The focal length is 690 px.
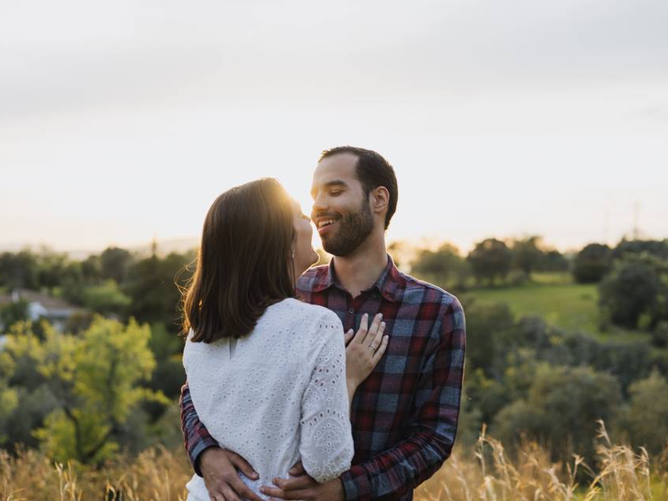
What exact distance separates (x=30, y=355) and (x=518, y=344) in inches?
1047

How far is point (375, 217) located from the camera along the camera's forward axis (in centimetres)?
283

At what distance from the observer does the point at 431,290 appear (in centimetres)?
262

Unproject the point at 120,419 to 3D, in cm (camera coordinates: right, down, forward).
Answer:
(-873, 695, 2811)

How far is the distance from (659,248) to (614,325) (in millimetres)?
18749

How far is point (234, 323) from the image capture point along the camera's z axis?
6.62 feet

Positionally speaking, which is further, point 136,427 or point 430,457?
point 136,427

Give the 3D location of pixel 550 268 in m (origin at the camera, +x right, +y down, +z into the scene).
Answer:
(20.45, 1.74, 65.05)

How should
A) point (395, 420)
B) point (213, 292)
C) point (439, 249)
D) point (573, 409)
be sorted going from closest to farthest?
point (213, 292), point (395, 420), point (573, 409), point (439, 249)

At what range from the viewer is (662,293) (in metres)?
48.0

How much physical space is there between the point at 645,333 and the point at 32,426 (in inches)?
1483

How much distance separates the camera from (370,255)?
110 inches

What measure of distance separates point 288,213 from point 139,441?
95.3 ft

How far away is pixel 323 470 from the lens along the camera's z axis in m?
1.97

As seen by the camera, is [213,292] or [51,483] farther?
[51,483]

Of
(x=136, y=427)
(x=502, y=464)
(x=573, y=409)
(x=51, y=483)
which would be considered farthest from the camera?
(x=136, y=427)

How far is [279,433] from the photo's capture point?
6.55ft

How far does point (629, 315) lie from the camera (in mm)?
47488

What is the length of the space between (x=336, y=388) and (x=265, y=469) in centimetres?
35

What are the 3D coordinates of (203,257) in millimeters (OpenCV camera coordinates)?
(-407, 23, 2139)

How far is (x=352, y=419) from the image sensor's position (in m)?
2.53

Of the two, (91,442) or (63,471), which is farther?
(91,442)

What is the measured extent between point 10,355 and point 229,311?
35812mm
